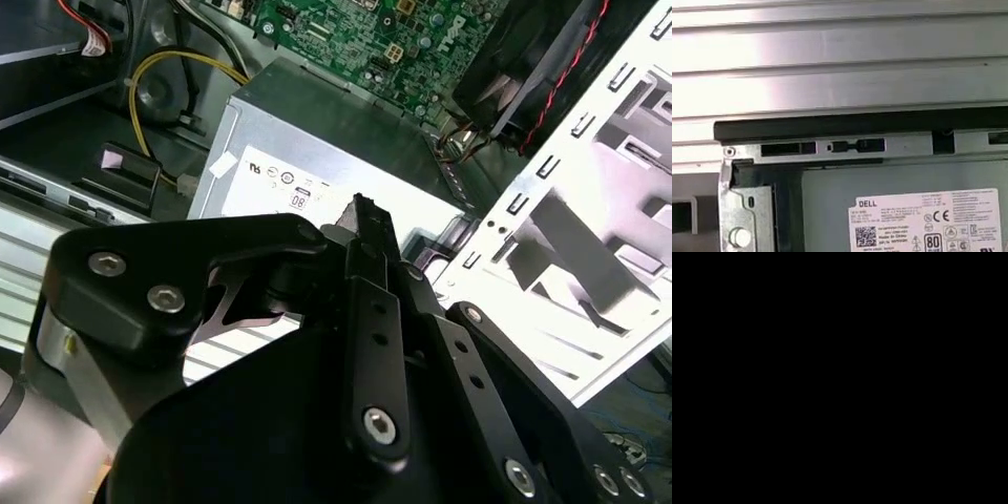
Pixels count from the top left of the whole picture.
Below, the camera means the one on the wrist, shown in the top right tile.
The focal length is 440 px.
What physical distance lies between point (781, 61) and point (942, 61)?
141 mm

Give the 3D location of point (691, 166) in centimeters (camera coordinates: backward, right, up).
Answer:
(-39.4, -12.8, -3.6)

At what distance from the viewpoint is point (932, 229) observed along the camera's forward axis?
216 mm

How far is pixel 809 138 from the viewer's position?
21.9 cm

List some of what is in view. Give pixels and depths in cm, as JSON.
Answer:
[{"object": "grey power supply", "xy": [904, 238], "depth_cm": 21.6}]

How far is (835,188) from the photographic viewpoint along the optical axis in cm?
22.3

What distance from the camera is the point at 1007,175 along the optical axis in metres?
0.216

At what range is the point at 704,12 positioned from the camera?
411 millimetres

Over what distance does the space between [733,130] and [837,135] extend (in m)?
0.050

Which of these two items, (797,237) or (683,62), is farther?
(683,62)

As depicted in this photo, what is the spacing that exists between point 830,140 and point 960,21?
23.0 cm

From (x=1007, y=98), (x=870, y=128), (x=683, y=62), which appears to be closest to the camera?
(x=870, y=128)

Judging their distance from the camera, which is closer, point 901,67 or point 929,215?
point 929,215

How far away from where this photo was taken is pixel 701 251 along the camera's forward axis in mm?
375

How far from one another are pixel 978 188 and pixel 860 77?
19.7 centimetres

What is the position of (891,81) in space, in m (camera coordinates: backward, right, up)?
(-0.390, 0.046, 0.039)

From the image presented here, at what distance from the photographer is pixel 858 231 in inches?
8.62

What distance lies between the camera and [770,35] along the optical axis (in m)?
0.404
